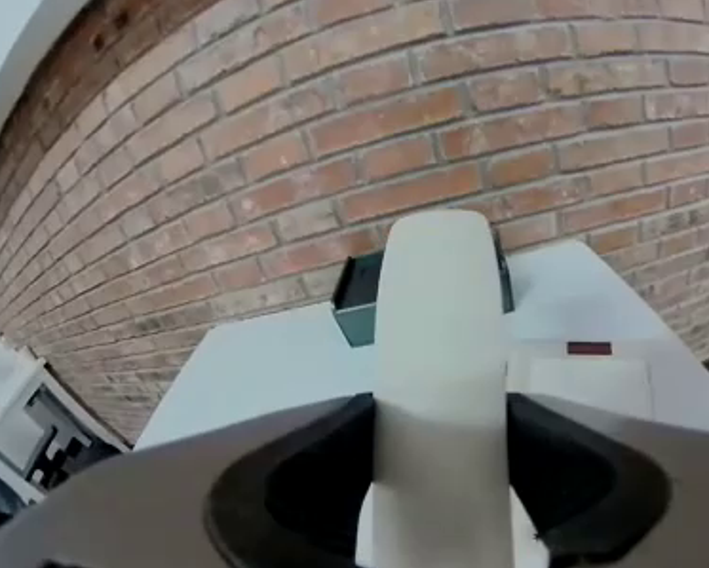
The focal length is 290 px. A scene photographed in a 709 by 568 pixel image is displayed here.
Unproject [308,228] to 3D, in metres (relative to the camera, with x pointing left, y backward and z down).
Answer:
(0.081, -0.506, -0.095)

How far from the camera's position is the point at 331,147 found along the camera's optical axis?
0.419m

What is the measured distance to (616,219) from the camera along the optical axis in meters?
0.371

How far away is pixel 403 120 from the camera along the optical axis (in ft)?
1.228

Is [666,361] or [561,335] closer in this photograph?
[666,361]

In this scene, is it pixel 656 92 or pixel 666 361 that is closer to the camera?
pixel 666 361

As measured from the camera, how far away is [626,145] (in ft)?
0.983

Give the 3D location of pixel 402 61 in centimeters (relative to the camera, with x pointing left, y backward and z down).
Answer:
(-4.9, -32.9, -30.8)

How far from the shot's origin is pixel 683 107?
0.225 metres

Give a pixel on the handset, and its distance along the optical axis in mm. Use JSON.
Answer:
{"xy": [441, 415], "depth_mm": 82}

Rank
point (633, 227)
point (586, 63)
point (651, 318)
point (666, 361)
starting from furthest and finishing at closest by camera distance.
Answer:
1. point (633, 227)
2. point (586, 63)
3. point (651, 318)
4. point (666, 361)

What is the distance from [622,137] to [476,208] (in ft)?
0.946

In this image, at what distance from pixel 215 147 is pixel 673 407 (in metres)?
0.703

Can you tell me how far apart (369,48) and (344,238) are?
0.991 ft

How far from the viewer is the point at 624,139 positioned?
29.6 centimetres

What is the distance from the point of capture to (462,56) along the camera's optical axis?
304 mm

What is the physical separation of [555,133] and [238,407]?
2.146 ft

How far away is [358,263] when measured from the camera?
0.503 m
